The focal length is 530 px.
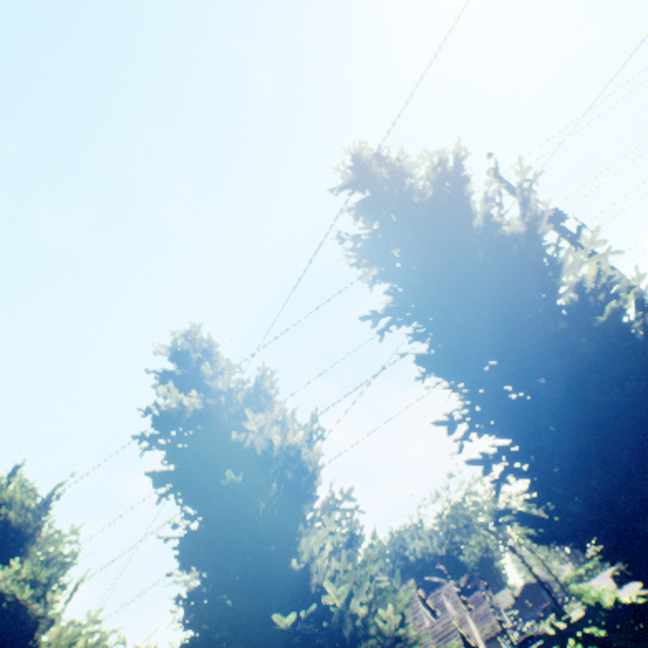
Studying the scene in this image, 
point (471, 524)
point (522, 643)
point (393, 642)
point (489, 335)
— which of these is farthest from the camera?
point (471, 524)

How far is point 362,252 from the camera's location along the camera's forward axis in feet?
33.7

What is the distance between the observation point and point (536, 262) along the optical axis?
8908 mm

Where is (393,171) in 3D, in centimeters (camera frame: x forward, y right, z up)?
(1095, 142, 319)

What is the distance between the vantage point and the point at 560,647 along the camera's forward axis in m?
6.52

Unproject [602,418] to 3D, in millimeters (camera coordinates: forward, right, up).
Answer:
(7017, 3546, -1191)

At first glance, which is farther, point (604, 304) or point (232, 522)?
point (232, 522)

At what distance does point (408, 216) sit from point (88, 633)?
9902mm

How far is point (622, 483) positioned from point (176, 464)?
7446 millimetres

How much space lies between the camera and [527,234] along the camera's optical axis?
27.7 ft

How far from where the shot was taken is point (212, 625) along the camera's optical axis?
7.69m

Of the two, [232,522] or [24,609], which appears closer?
[232,522]

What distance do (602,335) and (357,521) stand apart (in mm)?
4914

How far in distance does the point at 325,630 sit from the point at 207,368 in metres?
5.08

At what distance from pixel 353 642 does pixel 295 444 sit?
9.44ft

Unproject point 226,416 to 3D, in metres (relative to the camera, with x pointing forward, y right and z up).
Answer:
(9.79, -1.82, -1.69)

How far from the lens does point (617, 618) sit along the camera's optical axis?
624cm

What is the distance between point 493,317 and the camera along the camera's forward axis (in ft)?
28.1

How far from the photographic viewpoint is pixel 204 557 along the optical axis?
883cm

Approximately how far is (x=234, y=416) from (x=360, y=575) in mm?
3353

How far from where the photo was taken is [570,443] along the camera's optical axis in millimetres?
6816

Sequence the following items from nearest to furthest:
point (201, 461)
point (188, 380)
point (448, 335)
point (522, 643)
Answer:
point (448, 335) → point (201, 461) → point (188, 380) → point (522, 643)

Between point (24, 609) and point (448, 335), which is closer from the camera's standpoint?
point (448, 335)
